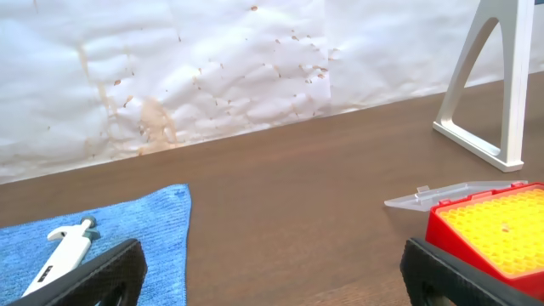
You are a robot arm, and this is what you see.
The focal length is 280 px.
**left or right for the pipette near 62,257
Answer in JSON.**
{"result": "left"}

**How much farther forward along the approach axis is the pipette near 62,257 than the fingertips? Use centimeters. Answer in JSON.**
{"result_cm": 14.5}

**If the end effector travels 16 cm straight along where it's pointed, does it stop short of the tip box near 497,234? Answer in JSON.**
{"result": false}

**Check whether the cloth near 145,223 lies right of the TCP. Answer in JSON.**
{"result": false}

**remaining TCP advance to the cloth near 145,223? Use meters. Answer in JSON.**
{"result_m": 0.221}

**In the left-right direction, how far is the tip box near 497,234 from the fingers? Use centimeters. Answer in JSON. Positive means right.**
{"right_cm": 19.0}

